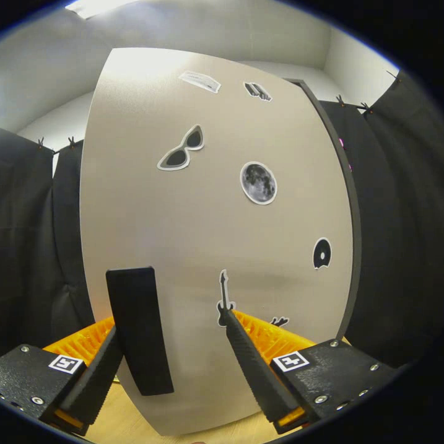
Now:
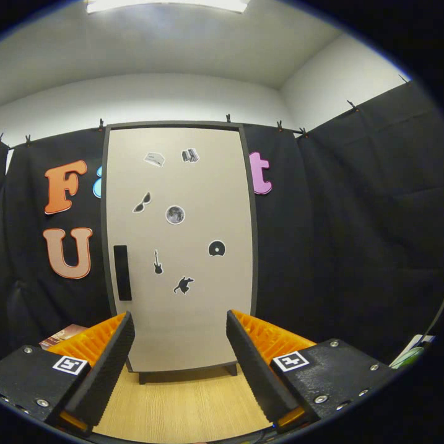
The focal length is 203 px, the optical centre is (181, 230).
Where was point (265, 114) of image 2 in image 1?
[321, 93]
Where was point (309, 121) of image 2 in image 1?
[366, 95]
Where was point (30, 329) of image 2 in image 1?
hidden
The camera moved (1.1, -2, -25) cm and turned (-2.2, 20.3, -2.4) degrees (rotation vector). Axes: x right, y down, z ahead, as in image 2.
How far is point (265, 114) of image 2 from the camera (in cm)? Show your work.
In image 1: (321, 93)
Lens distortion: too large to triangulate
Depth ≈ 141.1 cm
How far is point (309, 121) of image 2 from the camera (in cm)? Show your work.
In image 1: (366, 95)
Lens distortion: too large to triangulate
Depth ≈ 118.7 cm
